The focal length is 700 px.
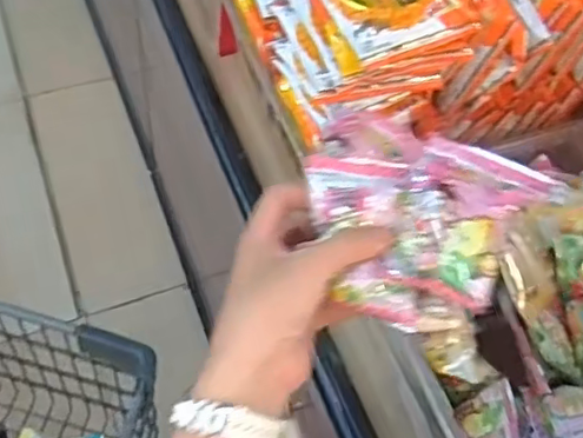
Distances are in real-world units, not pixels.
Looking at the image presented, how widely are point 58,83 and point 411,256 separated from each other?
150.4cm

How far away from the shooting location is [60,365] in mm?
751

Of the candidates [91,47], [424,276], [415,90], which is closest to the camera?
[424,276]

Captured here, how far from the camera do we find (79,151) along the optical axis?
63.17 inches

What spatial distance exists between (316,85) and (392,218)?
0.214 metres

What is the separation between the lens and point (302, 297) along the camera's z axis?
1.173 ft

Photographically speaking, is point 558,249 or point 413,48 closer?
point 413,48

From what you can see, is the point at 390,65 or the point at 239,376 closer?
the point at 239,376

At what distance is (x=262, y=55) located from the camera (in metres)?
0.647

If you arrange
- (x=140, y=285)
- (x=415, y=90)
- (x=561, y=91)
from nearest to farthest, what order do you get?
(x=415, y=90) < (x=561, y=91) < (x=140, y=285)

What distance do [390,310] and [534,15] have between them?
33.3 cm

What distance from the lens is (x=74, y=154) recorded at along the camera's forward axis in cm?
160.3

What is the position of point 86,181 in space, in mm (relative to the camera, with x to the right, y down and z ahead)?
(-465, -85, 1575)

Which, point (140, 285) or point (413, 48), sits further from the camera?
point (140, 285)

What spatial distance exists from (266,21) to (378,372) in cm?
34.2

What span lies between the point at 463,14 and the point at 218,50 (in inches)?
14.83

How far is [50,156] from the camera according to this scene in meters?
1.580

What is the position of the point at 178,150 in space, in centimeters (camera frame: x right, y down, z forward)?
(-20.4, -12.5, 125.1)

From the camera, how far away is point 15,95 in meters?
1.721

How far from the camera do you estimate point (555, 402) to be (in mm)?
608

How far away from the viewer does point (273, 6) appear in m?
0.608

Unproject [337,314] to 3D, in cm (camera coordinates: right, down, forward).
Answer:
(2.5, 5.1, 37.9)

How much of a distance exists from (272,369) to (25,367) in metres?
0.550
